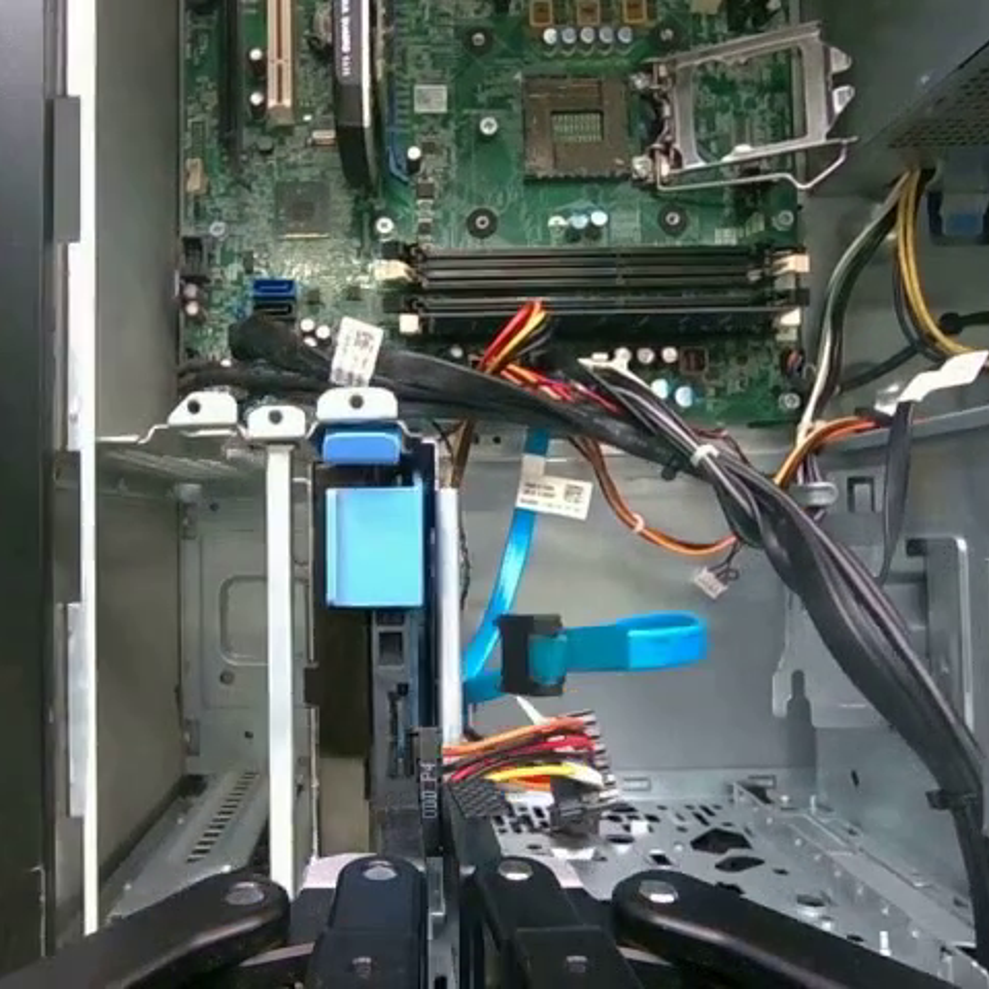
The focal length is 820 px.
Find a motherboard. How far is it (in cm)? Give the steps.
Pixel: (411, 165)
Endpoints: (184, 212), (796, 212)
Size in the image = 796 − 184 = 612 px
Physical size ≈ 24.4 cm
Depth = focal length × physical size / size in the image = 820 × 24.4 / 612 = 32.7 cm
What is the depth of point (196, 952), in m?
0.093
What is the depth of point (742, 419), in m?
0.324
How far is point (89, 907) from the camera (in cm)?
17.0
